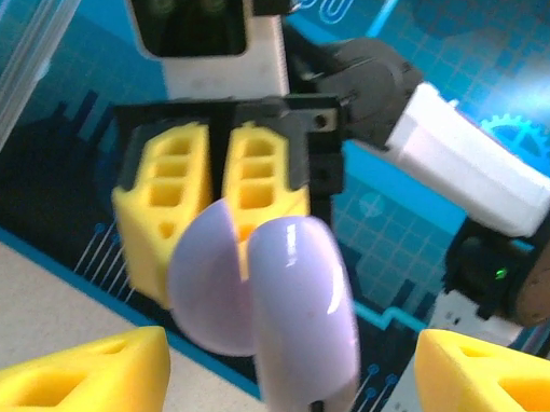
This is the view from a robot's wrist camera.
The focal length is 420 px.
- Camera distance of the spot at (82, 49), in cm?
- Approximately 76 cm.
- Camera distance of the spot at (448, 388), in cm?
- Approximately 7 cm.
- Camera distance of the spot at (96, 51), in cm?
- Approximately 76 cm.
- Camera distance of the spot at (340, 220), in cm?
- Approximately 73 cm.
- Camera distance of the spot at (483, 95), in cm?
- Approximately 71 cm.
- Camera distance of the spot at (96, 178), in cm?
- Approximately 77 cm.
